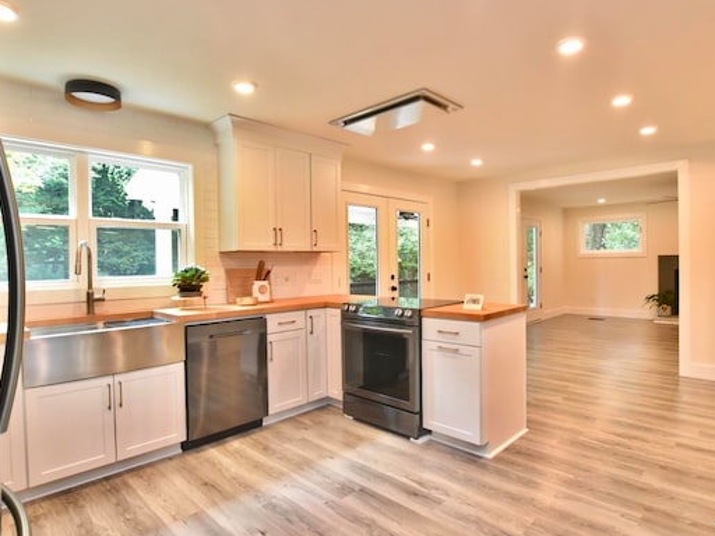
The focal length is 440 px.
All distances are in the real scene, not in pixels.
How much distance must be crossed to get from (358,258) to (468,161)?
1715 millimetres

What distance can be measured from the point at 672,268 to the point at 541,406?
6307 millimetres

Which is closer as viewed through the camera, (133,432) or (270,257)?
(133,432)

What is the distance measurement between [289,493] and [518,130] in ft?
11.1

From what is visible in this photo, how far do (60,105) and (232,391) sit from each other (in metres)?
2.23

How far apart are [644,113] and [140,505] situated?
170 inches

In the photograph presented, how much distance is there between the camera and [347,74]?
2.68m

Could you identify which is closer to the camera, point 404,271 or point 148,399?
point 148,399

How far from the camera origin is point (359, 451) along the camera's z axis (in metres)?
2.85

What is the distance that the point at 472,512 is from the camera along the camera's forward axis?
2.12m

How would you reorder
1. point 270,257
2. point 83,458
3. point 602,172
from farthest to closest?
point 602,172, point 270,257, point 83,458

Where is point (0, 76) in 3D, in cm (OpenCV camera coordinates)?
(-214, -115, 266)

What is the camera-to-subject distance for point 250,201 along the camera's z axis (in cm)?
357

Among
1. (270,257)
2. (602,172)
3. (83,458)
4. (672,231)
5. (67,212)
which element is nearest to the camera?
(83,458)

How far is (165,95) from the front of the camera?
2.97 metres

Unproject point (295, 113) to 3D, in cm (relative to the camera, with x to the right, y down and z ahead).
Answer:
(-48, -119, 337)

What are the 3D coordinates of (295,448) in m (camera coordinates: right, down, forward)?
(-0.41, 1.20, 2.91)

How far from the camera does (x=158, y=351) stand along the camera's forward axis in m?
2.75

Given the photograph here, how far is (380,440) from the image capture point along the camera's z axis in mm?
3026

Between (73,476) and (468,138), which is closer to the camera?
(73,476)

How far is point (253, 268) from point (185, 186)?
2.92ft

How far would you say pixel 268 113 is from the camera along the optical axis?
337cm

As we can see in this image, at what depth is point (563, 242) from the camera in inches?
363
